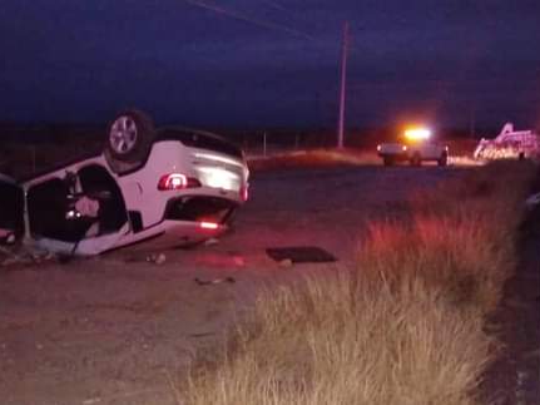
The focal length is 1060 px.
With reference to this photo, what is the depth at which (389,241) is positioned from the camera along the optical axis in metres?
12.8

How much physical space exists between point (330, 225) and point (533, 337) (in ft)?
34.9

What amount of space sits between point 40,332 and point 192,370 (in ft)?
8.99

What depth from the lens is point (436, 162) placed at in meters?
59.0

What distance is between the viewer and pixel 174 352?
8.79 m

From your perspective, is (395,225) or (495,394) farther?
(395,225)

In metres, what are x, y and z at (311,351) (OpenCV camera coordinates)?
(0.29, 1.04, 7.38)

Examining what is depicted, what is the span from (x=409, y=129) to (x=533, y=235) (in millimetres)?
41337

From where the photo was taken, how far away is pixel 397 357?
711 cm

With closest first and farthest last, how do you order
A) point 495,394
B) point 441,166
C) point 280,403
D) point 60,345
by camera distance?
1. point 280,403
2. point 495,394
3. point 60,345
4. point 441,166

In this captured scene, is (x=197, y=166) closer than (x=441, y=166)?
Yes

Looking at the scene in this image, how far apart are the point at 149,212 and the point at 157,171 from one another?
54cm

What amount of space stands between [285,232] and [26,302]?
26.1 ft

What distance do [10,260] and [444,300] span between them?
6.09 metres

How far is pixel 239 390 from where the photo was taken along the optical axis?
5.88 meters

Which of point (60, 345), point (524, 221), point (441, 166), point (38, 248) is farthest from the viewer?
point (441, 166)

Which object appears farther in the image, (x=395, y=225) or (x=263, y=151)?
(x=263, y=151)

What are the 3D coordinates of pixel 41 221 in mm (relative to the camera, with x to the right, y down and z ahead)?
(-3111, 256, 14487)

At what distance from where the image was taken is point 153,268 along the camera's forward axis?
14.0m

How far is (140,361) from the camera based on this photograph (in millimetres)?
8465

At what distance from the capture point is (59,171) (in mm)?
14067

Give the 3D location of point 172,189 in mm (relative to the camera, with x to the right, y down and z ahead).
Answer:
(-1206, -155, 13112)

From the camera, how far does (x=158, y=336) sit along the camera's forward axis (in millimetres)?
9543
